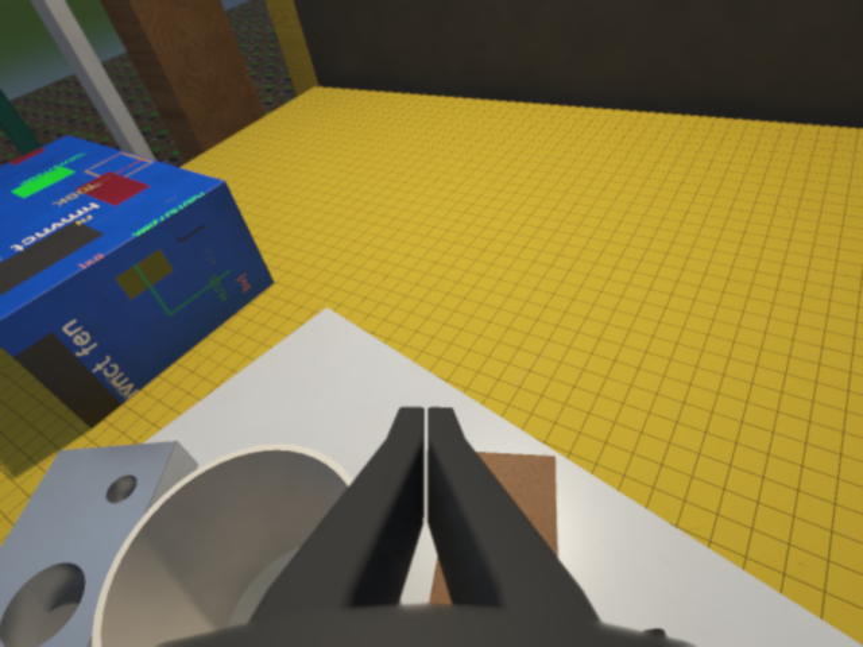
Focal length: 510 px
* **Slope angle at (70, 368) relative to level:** 90°
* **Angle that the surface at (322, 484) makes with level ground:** 88°
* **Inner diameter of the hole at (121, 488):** 0.016 m
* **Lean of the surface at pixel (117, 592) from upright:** 0°
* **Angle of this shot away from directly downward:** 47°
